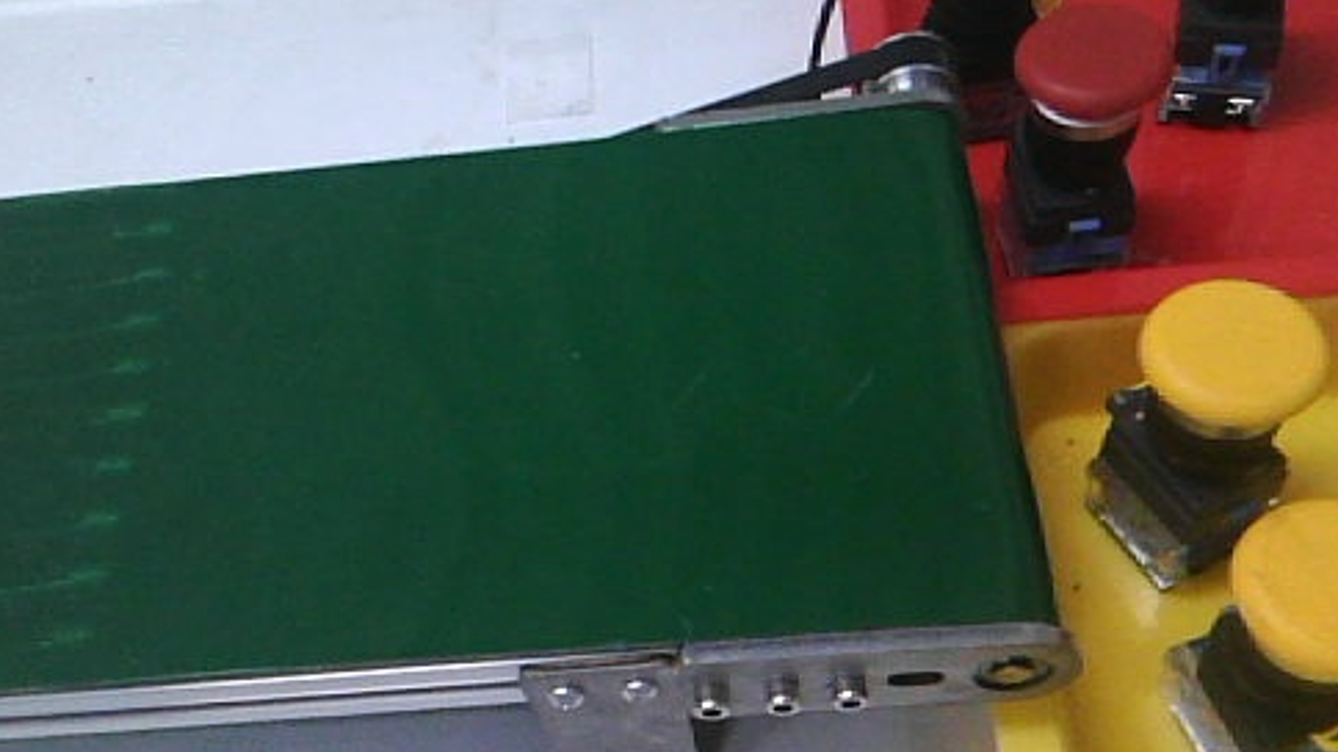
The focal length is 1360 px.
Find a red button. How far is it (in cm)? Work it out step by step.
Position in the image: (1096, 64)
Edge pixels: (1015, 64), (1173, 64)
Apparent size = 1173 - 1015 = 158 px
Physical size ≈ 3.7 cm
Distance from the camera = focal length × physical size / apparent size = 1360 × 3.7 / 158 = 31.8 cm
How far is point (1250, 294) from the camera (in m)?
0.30
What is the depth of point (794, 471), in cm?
29.8
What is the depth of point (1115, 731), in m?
0.33
